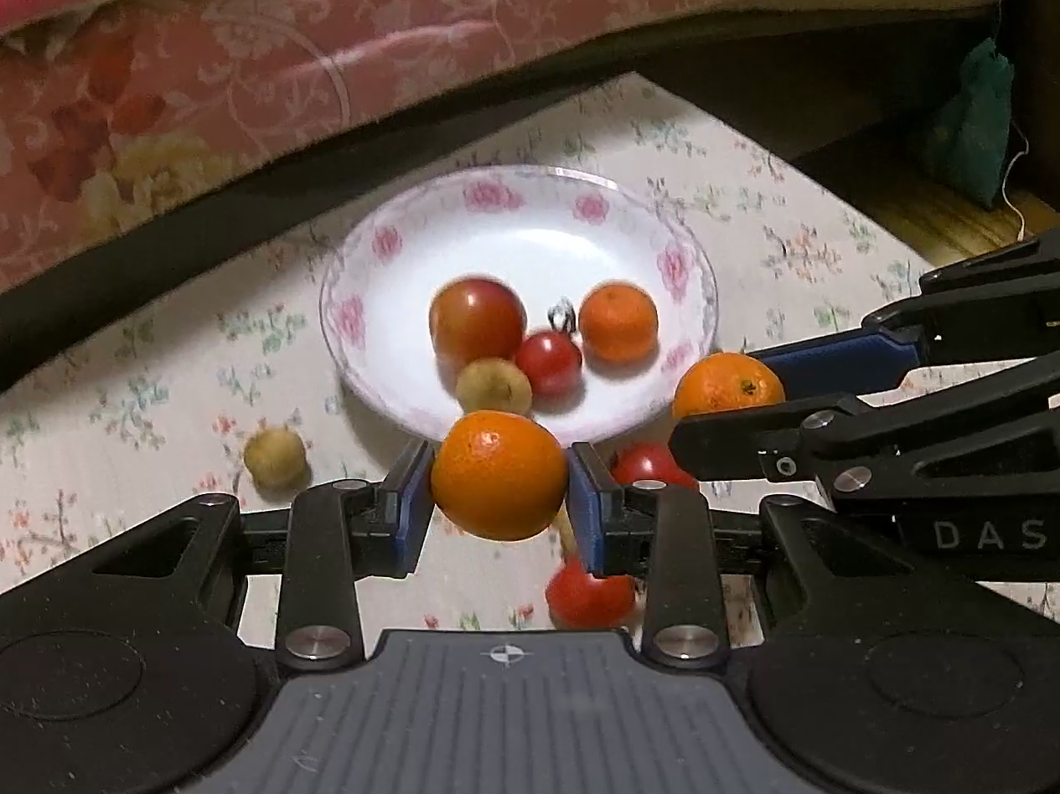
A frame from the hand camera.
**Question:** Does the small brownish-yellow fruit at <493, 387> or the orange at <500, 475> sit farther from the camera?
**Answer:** The small brownish-yellow fruit, I'd say.

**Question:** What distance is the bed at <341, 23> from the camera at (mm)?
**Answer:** The depth is 307 millimetres.

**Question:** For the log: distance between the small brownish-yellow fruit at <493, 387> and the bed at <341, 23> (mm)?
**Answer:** Around 215 millimetres.

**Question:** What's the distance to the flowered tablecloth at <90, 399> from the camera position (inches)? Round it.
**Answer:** Around 11 inches.

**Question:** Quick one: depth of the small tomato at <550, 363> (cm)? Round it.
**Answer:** It's about 26 centimetres away.

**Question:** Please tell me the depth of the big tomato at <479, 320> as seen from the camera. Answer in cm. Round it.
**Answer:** 26 centimetres or so.

